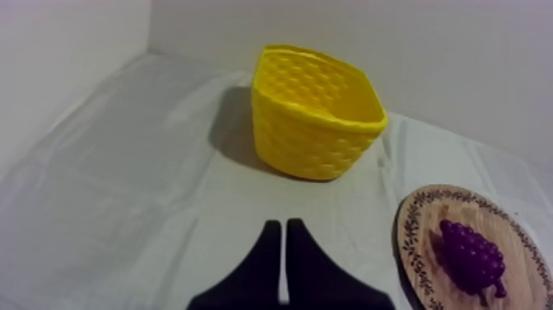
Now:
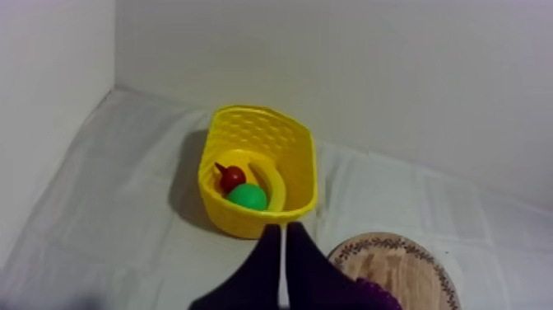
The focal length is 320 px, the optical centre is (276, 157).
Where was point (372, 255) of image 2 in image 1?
[446, 206]
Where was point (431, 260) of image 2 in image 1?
[505, 216]
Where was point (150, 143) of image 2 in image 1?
[186, 94]
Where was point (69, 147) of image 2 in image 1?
[94, 94]
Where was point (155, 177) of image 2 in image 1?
[192, 119]
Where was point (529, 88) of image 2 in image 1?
out of view
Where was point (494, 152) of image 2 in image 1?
[539, 118]
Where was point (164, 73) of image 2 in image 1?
[203, 34]
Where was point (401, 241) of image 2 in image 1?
[472, 195]
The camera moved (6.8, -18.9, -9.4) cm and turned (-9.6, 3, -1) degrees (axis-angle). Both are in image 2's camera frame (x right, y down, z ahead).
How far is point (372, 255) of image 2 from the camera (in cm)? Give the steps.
Same point in image 1: (446, 206)
Lens distortion: too large to triangulate
Estimated depth ~ 59.2 cm
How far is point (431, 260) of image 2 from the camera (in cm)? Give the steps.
Same point in image 1: (505, 216)
Lens distortion: too large to triangulate
Estimated depth ~ 61.6 cm
